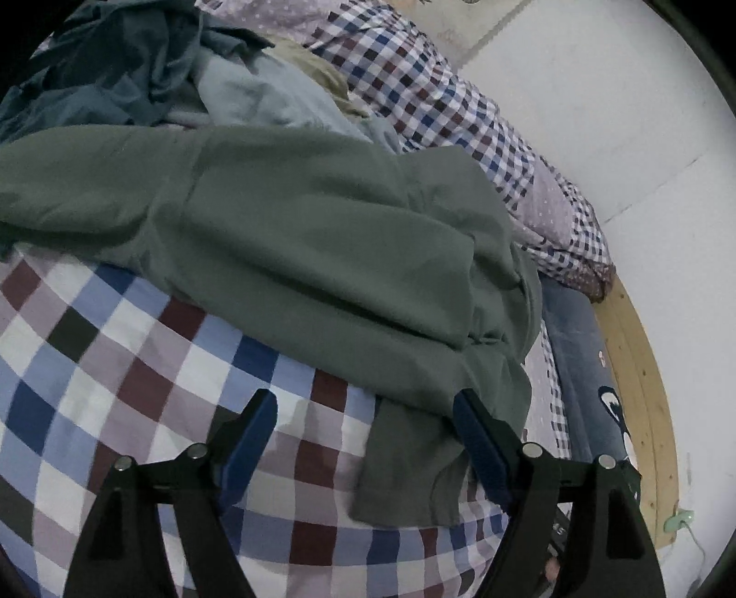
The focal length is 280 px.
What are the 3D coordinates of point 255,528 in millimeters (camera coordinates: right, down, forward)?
(-50, 97, 98)

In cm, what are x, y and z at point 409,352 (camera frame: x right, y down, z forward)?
(3.2, 2.3, 19.2)

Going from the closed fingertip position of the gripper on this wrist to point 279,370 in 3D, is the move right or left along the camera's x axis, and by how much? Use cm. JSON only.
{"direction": "left", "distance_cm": 4.7}

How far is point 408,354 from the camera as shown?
0.191 meters

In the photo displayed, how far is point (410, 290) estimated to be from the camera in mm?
197

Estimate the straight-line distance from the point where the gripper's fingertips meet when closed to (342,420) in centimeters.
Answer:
4.8

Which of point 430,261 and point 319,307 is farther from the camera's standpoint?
point 430,261

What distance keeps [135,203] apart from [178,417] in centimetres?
12.6

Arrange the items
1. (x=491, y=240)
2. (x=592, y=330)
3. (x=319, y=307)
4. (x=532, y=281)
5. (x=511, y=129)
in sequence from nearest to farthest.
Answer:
(x=319, y=307), (x=491, y=240), (x=532, y=281), (x=511, y=129), (x=592, y=330)

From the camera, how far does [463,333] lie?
21.7cm

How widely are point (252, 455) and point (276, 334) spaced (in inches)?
3.59

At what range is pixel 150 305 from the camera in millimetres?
120

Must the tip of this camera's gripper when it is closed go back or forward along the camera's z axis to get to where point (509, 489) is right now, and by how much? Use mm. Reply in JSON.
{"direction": "back", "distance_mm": 72}

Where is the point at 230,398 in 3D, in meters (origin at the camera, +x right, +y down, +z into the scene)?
(-0.068, 0.041, 0.131)

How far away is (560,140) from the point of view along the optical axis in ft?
2.535

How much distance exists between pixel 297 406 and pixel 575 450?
0.757m

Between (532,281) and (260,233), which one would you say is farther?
(532,281)

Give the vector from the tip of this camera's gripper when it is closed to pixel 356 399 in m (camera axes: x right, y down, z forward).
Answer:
(-0.004, 0.018, 0.051)

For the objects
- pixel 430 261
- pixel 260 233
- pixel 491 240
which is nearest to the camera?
pixel 260 233

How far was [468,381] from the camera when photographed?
0.214 meters

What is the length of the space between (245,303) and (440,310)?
13.7 cm

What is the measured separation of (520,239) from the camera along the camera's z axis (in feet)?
2.311

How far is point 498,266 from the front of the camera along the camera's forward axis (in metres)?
0.259

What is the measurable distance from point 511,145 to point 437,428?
2.319 feet

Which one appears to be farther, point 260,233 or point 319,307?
point 319,307

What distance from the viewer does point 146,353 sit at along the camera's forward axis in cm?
10.9

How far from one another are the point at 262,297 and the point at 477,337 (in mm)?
198
